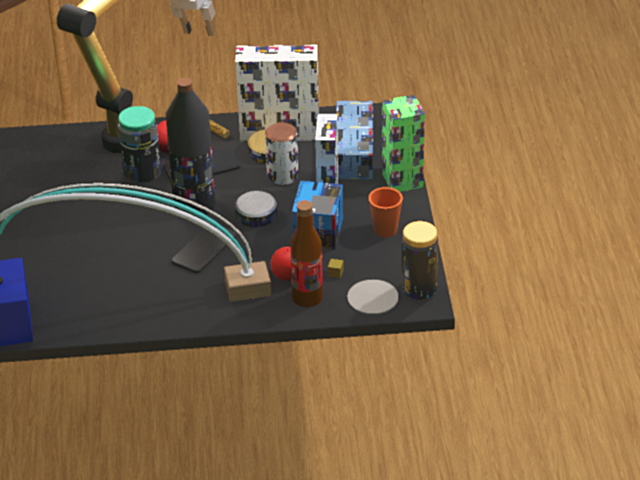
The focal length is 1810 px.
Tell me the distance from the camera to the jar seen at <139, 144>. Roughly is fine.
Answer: 377 cm
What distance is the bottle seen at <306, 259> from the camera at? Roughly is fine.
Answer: 345 cm
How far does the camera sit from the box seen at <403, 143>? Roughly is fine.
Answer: 373 cm
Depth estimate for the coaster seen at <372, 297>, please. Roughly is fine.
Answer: 354 cm
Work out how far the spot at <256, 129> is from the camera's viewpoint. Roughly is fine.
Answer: 393 cm
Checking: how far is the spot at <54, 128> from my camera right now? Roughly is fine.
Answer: 400 cm
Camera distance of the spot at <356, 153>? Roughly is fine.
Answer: 380 cm
